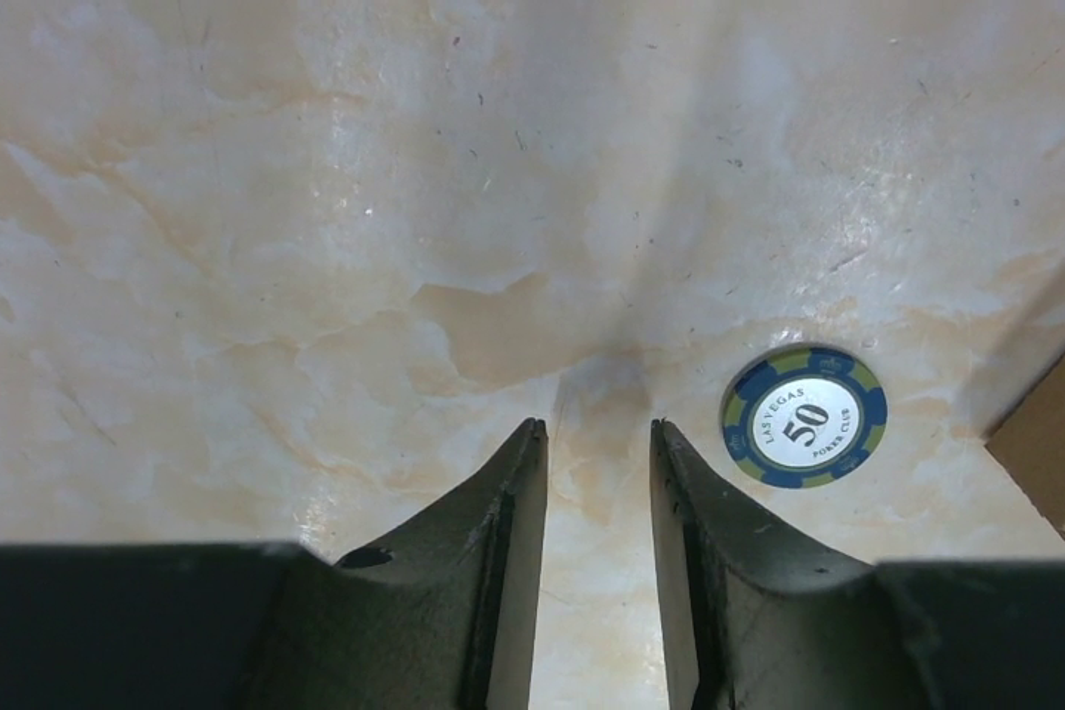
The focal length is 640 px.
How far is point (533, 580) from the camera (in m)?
0.117
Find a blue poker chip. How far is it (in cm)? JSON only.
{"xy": [806, 403], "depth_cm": 15.6}
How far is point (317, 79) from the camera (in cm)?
12.7
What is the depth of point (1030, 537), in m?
0.174
